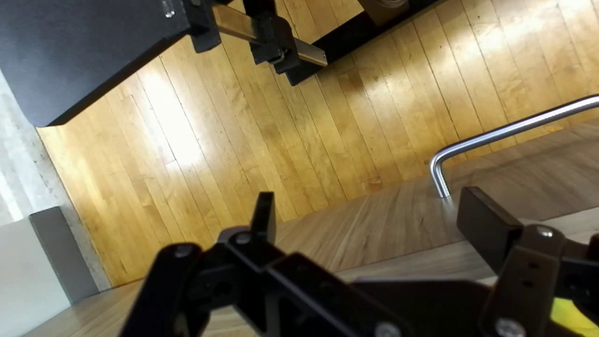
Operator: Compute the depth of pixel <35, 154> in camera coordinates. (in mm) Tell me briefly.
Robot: The distance from the camera to pixel <35, 154> is 1574 millimeters.
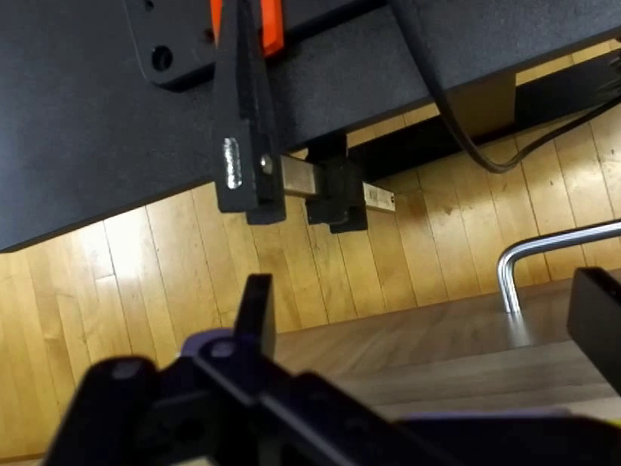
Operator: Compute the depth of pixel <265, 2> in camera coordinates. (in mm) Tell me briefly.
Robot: The distance from the camera to pixel <265, 2> is 226 millimeters.
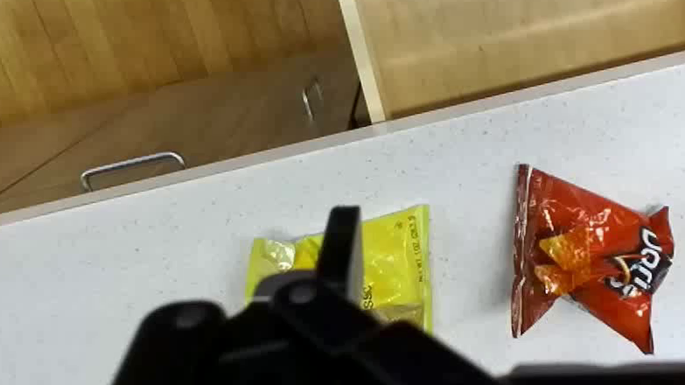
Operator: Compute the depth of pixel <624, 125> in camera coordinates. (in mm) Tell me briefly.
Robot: The distance from the camera to pixel <624, 125> is 481 millimeters.
